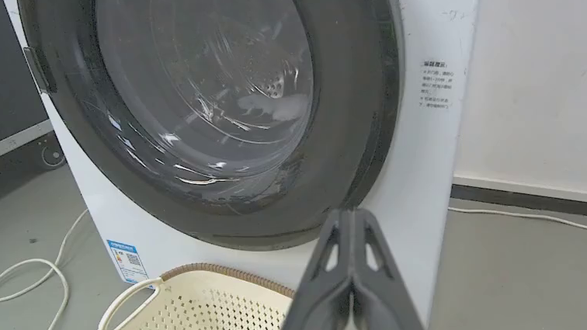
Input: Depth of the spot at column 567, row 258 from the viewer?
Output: 76.3 cm
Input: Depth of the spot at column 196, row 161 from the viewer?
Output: 57.9 cm
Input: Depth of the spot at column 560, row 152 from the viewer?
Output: 83.5 cm
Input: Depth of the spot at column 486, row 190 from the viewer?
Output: 95.0 cm
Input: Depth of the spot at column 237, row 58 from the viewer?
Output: 50.0 cm
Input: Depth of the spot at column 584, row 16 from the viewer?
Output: 71.1 cm
